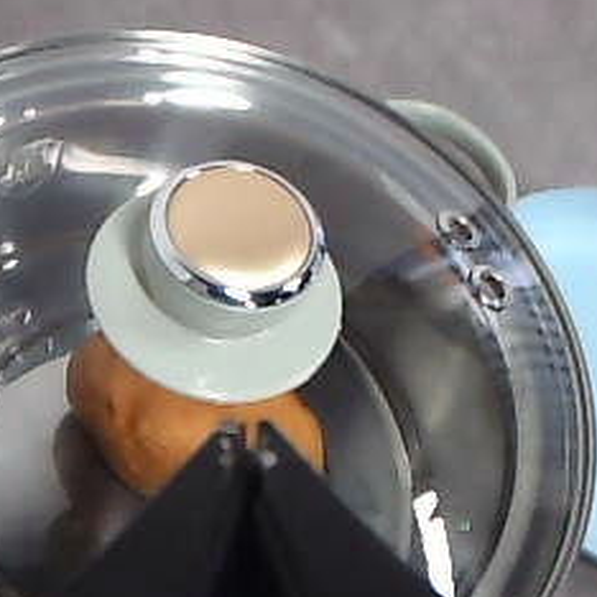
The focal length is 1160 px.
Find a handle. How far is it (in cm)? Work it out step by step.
Location: (463, 141)
Opposite edges: (415, 101), (517, 189)
Apparent span = √((517 - 415)² + (189 - 101)²) = 135 px
Real span ≈ 5.2 cm
Distance from the camera = focal length · real span / apparent span = 1160 · 5.2 / 135 = 44.7 cm
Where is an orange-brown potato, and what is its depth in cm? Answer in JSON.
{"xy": [144, 427], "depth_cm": 35.9}
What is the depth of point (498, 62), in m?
0.656
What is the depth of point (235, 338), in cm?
30.1
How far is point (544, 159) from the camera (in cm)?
61.8
